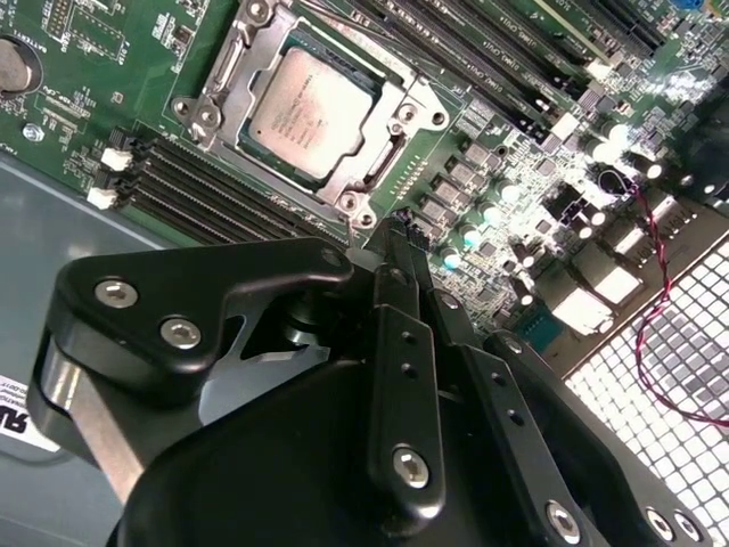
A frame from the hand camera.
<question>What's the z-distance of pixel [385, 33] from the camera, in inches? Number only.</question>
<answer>6.9</answer>
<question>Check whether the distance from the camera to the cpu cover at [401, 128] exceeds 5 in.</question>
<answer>Yes.</answer>
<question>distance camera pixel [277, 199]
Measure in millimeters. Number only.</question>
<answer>212</answer>
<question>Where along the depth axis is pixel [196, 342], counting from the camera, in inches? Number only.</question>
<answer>2.8</answer>
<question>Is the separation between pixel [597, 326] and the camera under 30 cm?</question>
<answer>Yes.</answer>
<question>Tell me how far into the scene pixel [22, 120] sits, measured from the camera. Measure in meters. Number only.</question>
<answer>0.196</answer>
